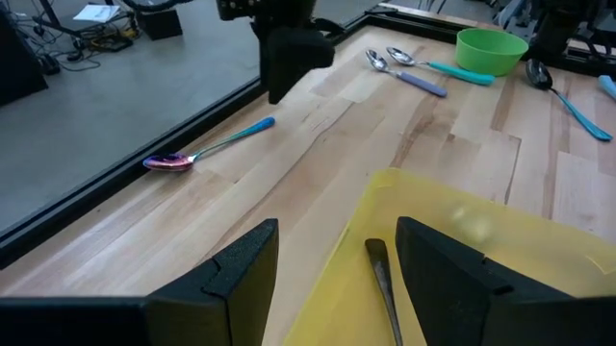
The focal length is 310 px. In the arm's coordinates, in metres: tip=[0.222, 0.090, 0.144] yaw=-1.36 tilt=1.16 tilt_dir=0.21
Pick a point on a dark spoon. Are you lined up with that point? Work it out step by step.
Dark spoon: at (383, 287)
Going straight down, the gripper lands: below the image
Gap right in the image ~ 0.052 m
Gap up in the image ~ 0.058 m
Image right, in the arm's axes = (cos(yaw), sin(yaw)) = (cos(-1.36), sin(-1.36)) = (0.209, -0.978)
Image up, in the arm's axes = (-sin(yaw), cos(yaw)) = (0.978, 0.209)
Move = gap right * image right + gap up * image up = 0.052 * (0.209, -0.978) + 0.058 * (0.978, 0.209) = (0.068, -0.039) m
Goal = tip + move = (0.222, 0.090) + (0.068, -0.039) = (0.290, 0.051) m
Distance to move = sqrt(0.068**2 + (-0.039)**2) = 0.078 m
Lined up (within 0.02 m)? 0.078 >= 0.02, so no
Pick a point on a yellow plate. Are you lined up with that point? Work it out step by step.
Yellow plate: at (500, 251)
Going straight down, the gripper lands: below the image
Gap right in the image ~ 0.171 m
Gap up in the image ~ 0.097 m
Image right, in the arm's axes = (cos(yaw), sin(yaw)) = (cos(-1.36), sin(-1.36)) = (0.209, -0.978)
Image up, in the arm's axes = (-sin(yaw), cos(yaw)) = (0.978, 0.209)
Move = gap right * image right + gap up * image up = 0.171 * (0.209, -0.978) + 0.097 * (0.978, 0.209) = (0.131, -0.147) m
Goal = tip + move = (0.222, 0.090) + (0.131, -0.147) = (0.353, -0.057) m
Distance to move = sqrt(0.131**2 + (-0.147)**2) = 0.197 m
Lined up (within 0.02 m)? 0.197 >= 0.02, so no
